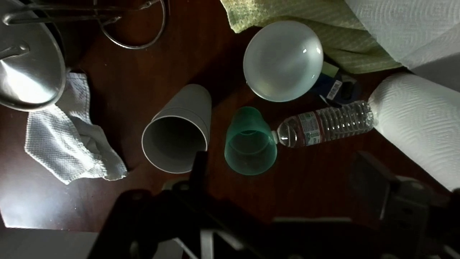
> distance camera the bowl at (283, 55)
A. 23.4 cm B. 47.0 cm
B. 47.0 cm
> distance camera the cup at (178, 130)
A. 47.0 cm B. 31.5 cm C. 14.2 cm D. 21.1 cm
A. 47.0 cm
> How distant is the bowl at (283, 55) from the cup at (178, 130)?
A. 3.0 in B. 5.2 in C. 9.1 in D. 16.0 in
C. 9.1 in
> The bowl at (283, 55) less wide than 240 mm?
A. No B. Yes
B. Yes
